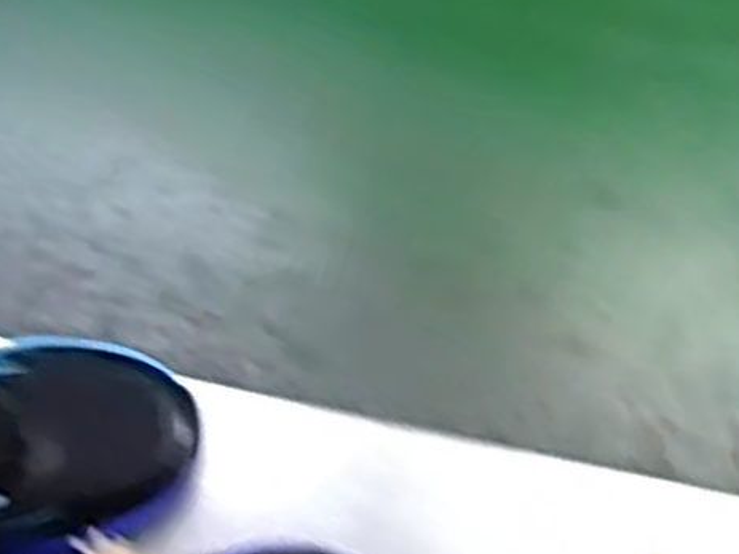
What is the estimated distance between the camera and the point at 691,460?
1.842 ft

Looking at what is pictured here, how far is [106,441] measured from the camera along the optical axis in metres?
0.44

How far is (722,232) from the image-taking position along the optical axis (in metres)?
0.61

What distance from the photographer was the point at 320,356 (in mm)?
555

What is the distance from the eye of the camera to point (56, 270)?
0.54 metres

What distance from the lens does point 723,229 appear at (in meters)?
0.61
